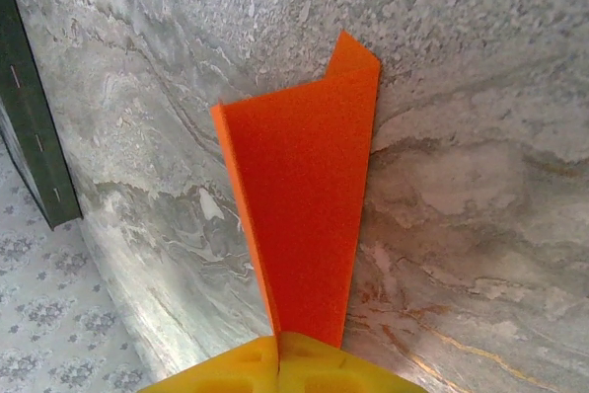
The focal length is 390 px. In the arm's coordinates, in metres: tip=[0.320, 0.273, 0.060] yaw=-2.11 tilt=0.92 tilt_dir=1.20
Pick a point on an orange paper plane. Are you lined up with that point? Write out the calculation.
Orange paper plane: at (296, 142)
Going straight down, the gripper lands at: (389, 276)
Error right in the image ≈ -0.019 m
Error up in the image ≈ 0.042 m
Image right, in the arm's axes = (cos(yaw), sin(yaw)) = (cos(-2.11), sin(-2.11)) = (-0.513, -0.858)
Image up, in the arm's axes = (-sin(yaw), cos(yaw)) = (0.858, -0.513)
Move = error right × image right + error up × image up = -0.019 × (-0.513, -0.858) + 0.042 × (0.858, -0.513) = (0.046, -0.005) m
New position = tip + move = (0.320, 0.273) + (0.046, -0.005) = (0.366, 0.268) m
Length of the move = √(0.046² + (-0.005)²) = 0.046 m
Lined up (within 0.02 m)? 0.046 ≥ 0.02, so no
